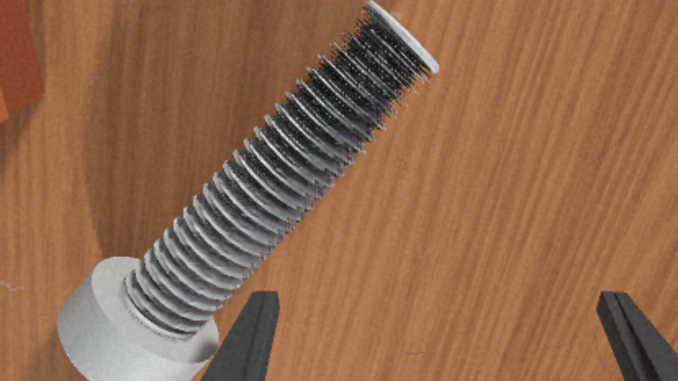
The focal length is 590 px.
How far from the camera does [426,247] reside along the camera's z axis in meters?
0.152

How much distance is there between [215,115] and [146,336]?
0.048m

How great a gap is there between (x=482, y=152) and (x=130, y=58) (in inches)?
3.22

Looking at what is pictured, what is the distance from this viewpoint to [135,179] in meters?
0.136

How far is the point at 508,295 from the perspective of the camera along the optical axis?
16.1 cm

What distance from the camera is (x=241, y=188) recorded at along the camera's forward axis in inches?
4.58

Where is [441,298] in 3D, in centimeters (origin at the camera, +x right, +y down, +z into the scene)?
(2.8, 3.0, 15.9)

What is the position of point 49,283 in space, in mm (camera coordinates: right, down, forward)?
(-66, 22, 142)

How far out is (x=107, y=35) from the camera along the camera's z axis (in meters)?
0.124

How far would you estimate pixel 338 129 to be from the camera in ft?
0.376

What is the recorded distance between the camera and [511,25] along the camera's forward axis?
0.133 m

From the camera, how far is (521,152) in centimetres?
14.5

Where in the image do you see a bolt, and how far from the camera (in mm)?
(236,221), 117 mm
